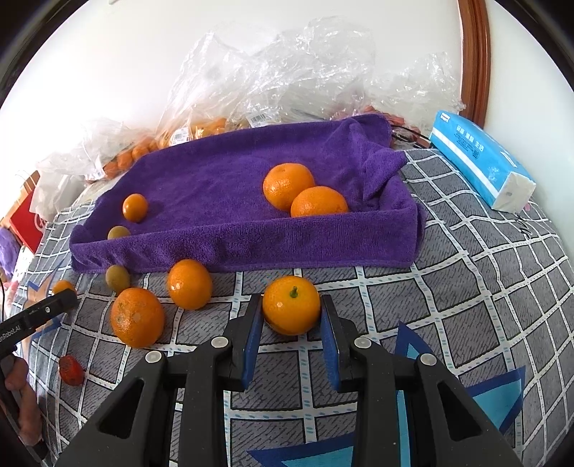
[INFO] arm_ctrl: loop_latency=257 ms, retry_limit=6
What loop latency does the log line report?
257 ms
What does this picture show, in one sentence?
A black gripper is at an orange fruit on a patterned table covering, in front of a purple cloth with more fruit around it.
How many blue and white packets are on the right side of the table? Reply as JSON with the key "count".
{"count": 1}
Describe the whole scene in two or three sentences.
A purple cloth is spread over a surface with a grey and white patterned covering, and several orange fruits and a few smaller brownish ones lie on and around it. Clear plastic bags, some with orange fruit inside, sit behind the cloth, and a blue and white packet is on the right. Black gripper fingers reach in from the bottom, with an orange fruit at their tips.
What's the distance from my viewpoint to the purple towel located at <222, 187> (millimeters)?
The camera is 229 mm from the purple towel located at <222, 187>.
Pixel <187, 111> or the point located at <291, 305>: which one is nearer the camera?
It looks like the point located at <291, 305> is nearer.
